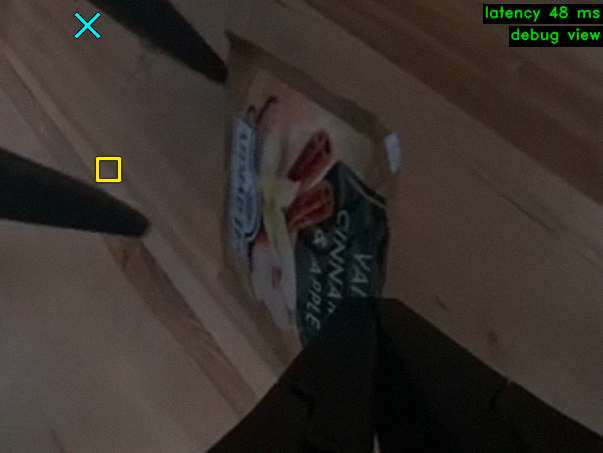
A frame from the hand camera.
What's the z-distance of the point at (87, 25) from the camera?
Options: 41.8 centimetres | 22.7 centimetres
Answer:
22.7 centimetres
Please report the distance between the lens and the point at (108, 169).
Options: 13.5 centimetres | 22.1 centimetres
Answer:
22.1 centimetres
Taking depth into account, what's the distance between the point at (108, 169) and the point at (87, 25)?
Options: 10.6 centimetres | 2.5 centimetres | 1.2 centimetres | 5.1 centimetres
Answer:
5.1 centimetres
